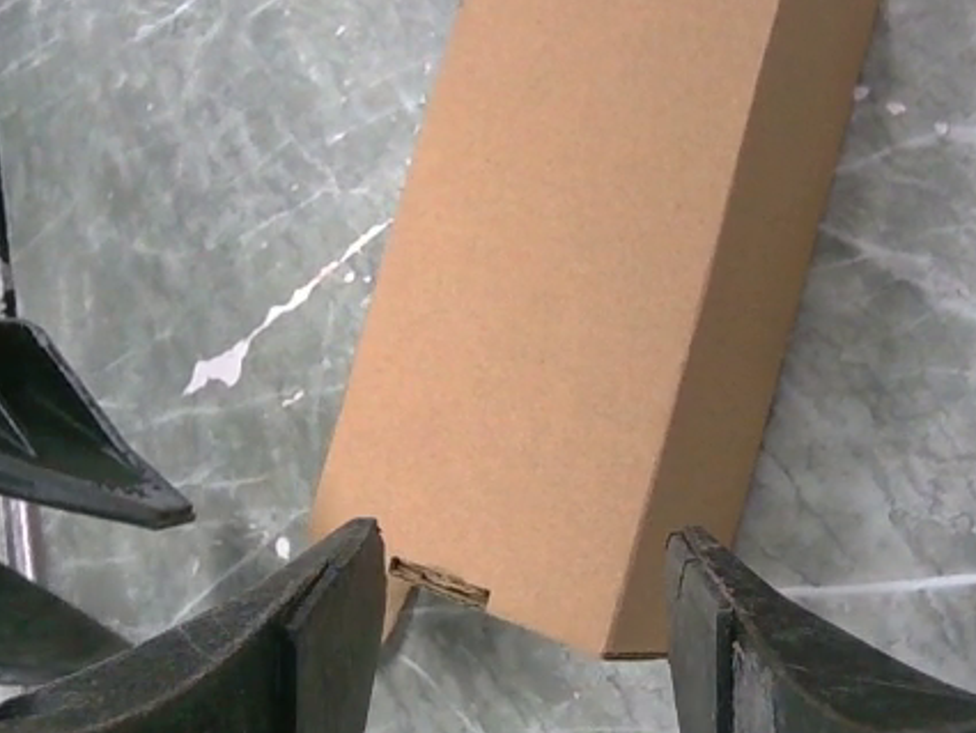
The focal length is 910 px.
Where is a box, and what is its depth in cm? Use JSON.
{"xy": [575, 343], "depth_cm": 19.8}
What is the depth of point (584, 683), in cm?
23.9
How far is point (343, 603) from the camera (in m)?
0.122
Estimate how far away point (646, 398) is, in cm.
18.6
